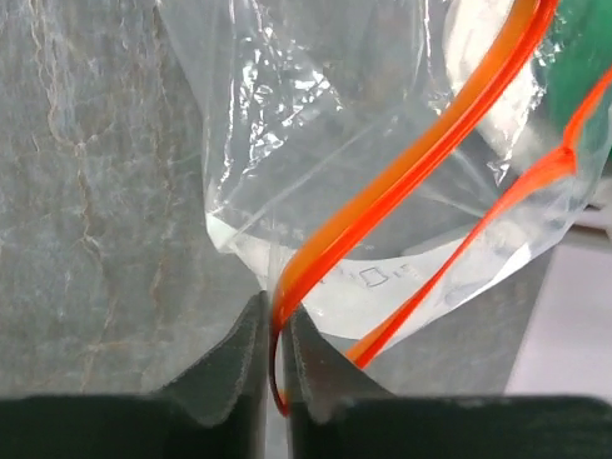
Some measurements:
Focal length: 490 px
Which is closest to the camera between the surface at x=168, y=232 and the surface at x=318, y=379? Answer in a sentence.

Comparing the surface at x=168, y=232 with the surface at x=318, y=379, the nearer to the camera is the surface at x=318, y=379.

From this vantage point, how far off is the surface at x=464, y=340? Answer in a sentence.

The surface at x=464, y=340 lies at roughly 56.5 cm from the camera.

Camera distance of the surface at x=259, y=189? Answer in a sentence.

The camera sees the surface at x=259, y=189 at a depth of 33.8 cm.

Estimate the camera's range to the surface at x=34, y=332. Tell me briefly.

The surface at x=34, y=332 sits 26.5 cm from the camera.

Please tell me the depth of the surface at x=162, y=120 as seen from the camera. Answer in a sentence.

The range from the camera to the surface at x=162, y=120 is 28.5 cm.

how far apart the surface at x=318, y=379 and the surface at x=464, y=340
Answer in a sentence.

As the crow flies, the surface at x=318, y=379 to the surface at x=464, y=340 is 52.2 cm.

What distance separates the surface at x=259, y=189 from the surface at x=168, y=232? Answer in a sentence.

The direct distance between the surface at x=259, y=189 and the surface at x=168, y=232 works out to 7.1 cm.

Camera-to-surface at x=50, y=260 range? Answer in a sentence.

Measured from the camera, the surface at x=50, y=260 is 26.3 cm away.

